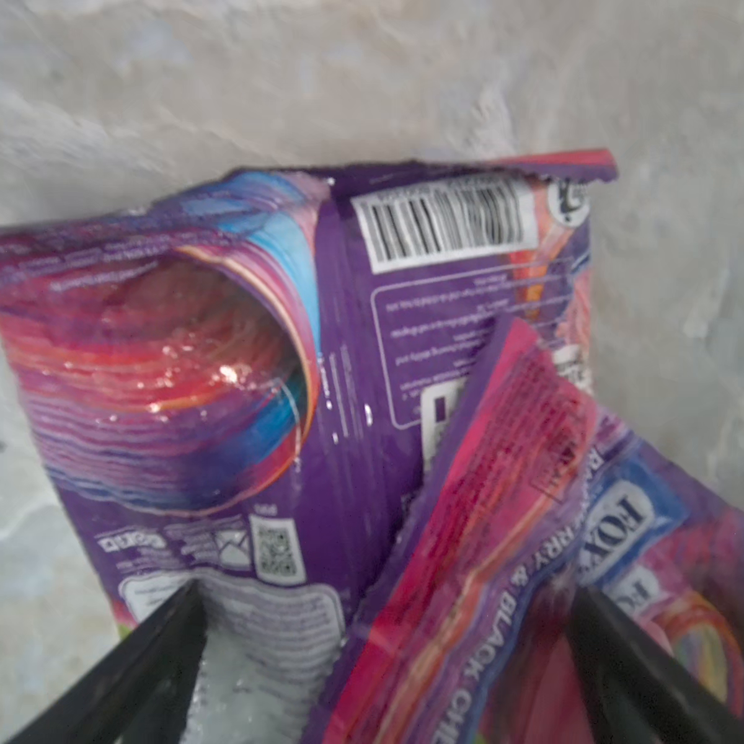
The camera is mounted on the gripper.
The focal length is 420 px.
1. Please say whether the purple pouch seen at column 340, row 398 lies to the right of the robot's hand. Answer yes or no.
no
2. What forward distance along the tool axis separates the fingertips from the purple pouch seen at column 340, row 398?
I'd say 0.6cm.
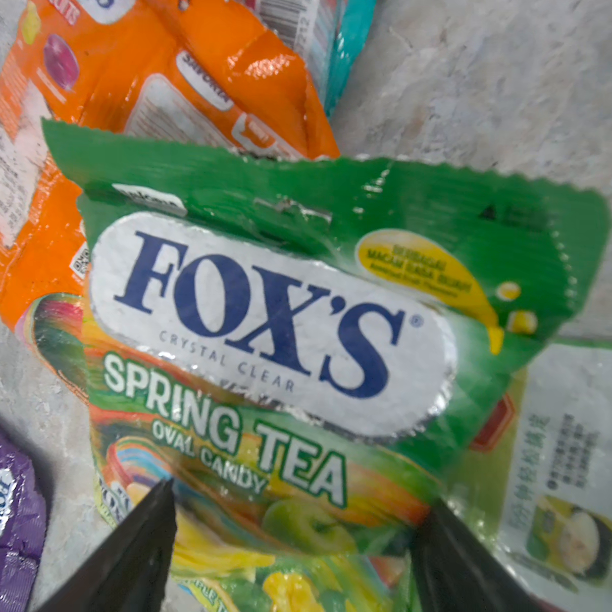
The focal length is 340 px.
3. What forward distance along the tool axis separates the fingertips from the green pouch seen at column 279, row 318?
I'd say 0.7cm.
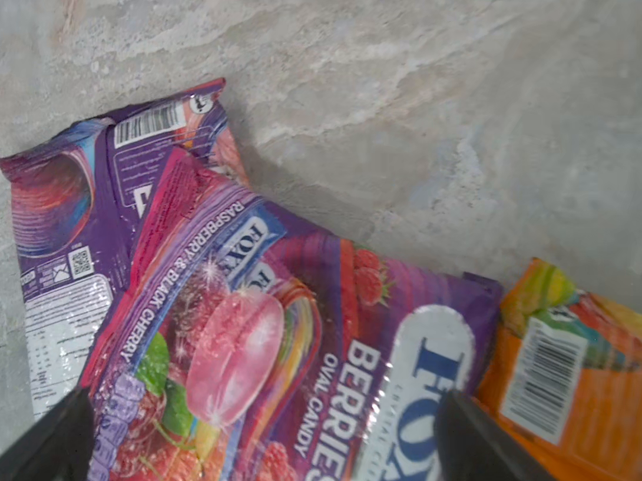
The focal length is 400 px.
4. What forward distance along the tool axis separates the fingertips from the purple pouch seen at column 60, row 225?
I'd say 9.9cm.
